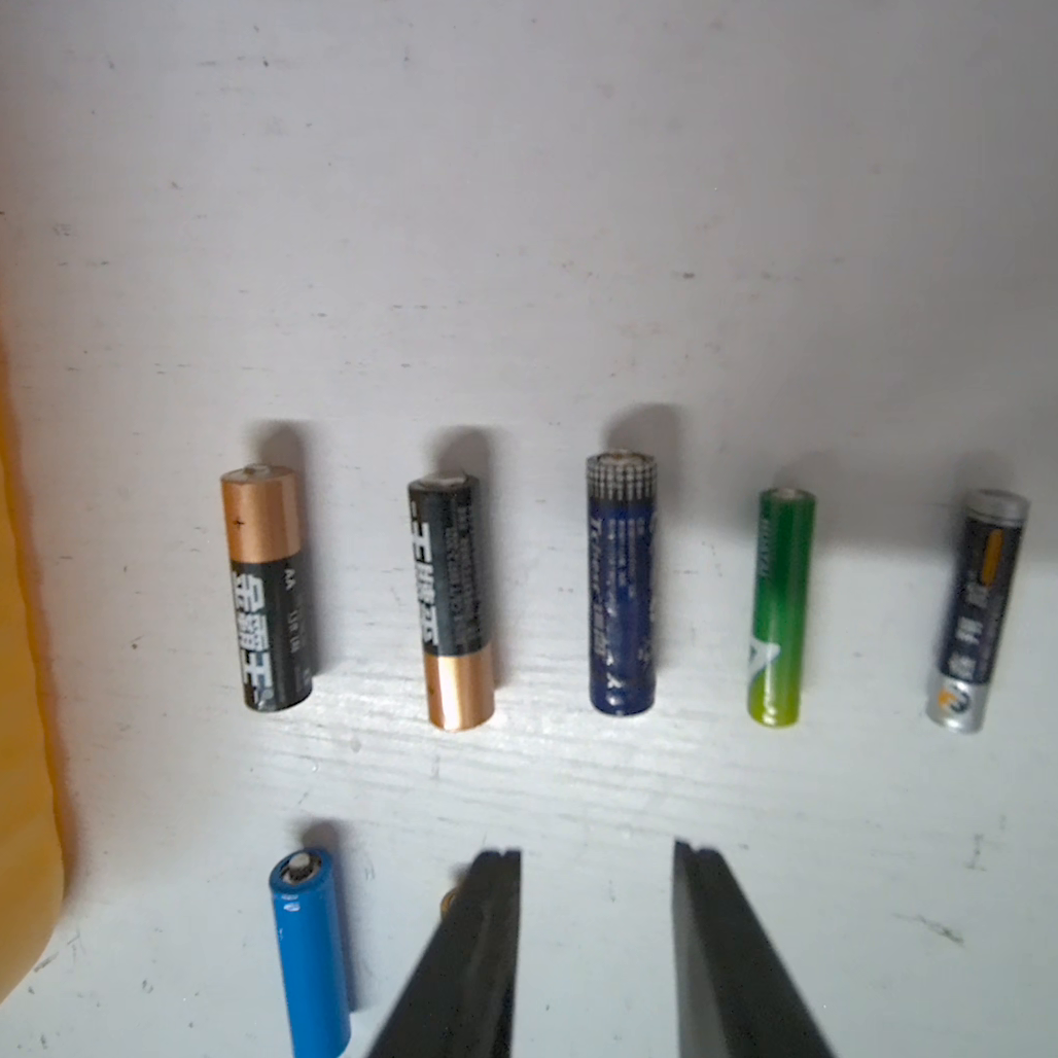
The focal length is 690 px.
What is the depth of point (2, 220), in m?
0.145
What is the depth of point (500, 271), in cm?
13.1
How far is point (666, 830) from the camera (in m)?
0.152
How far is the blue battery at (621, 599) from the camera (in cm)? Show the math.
Physical size ≈ 4.8 cm
Edges: (621, 451), (621, 714)
Apparent size = 714 - 451 = 263 px
Distance = focal length * physical size / apparent size = 690 * 4.8 / 263 = 12.6 cm
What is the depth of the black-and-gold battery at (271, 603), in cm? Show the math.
Physical size ≈ 4.8 cm
Edges: (258, 464), (282, 709)
Apparent size = sqrt((282 - 258)^2 + (709 - 464)^2) = 246 px
Distance = focal length * physical size / apparent size = 690 * 4.8 / 246 = 13.5 cm
